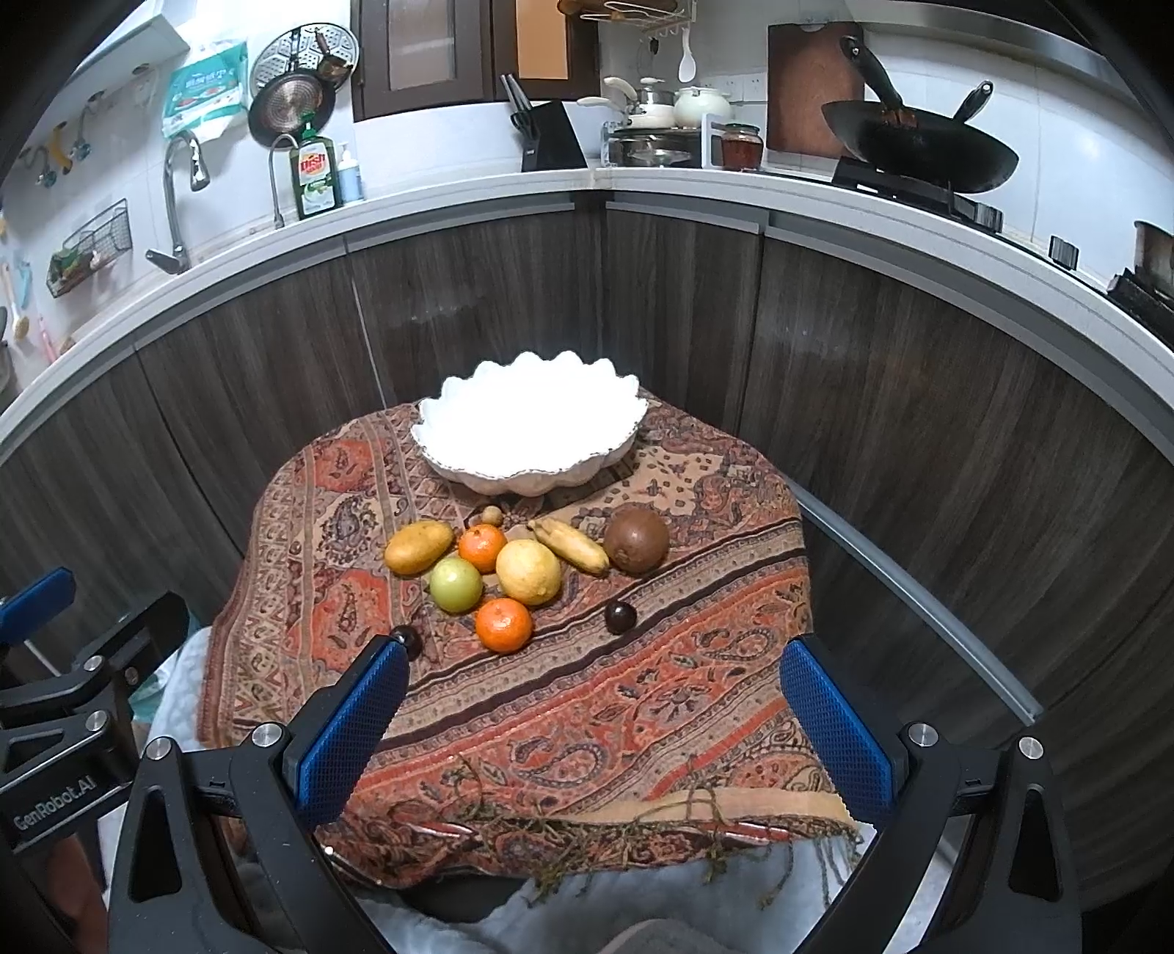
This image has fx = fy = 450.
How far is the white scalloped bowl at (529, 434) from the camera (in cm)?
54.7
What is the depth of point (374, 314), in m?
0.625
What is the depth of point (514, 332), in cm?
78.2
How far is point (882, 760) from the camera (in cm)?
6.0
